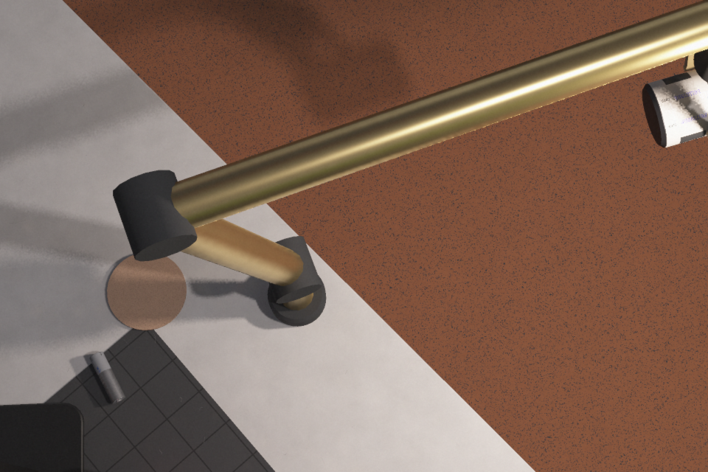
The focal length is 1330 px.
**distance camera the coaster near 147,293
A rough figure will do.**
168 centimetres.

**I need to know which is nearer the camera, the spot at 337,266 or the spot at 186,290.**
The spot at 186,290.

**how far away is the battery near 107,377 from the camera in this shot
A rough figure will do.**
165 centimetres.

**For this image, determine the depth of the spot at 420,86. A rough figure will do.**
268 centimetres.

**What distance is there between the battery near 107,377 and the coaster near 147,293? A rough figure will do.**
12 centimetres.

